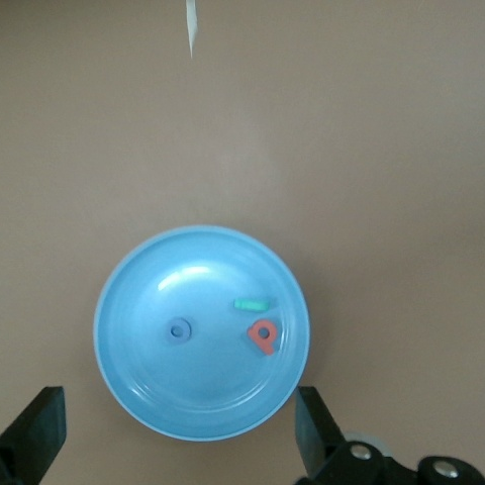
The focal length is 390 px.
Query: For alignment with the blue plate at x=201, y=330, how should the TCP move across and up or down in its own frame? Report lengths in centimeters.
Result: 0.5 to the right, then 3.8 down
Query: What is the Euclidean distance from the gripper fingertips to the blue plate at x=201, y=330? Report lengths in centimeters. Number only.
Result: 21.6
